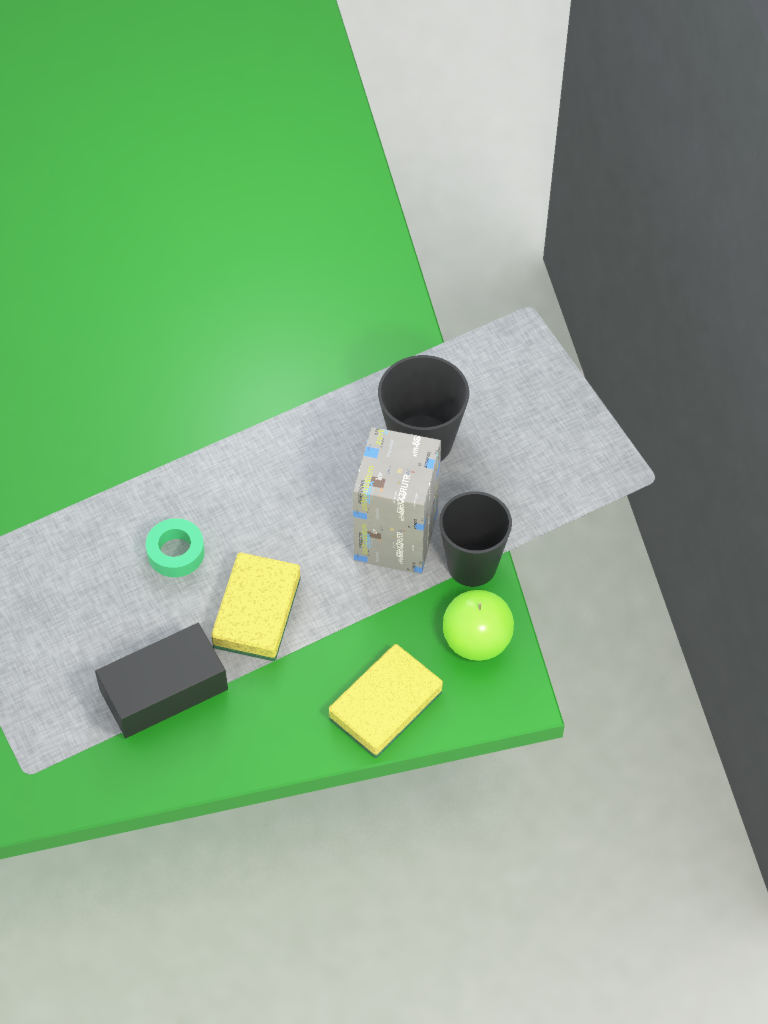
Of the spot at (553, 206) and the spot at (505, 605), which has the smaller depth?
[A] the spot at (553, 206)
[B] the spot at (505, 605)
[B] the spot at (505, 605)
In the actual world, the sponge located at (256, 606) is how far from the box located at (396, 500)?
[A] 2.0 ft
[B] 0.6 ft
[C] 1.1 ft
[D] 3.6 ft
[B] 0.6 ft
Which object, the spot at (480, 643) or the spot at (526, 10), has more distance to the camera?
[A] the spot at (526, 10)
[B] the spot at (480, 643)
[A] the spot at (526, 10)
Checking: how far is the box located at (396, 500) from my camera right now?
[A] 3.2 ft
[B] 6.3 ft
[B] 6.3 ft
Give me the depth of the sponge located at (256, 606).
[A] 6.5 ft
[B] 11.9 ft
[A] 6.5 ft
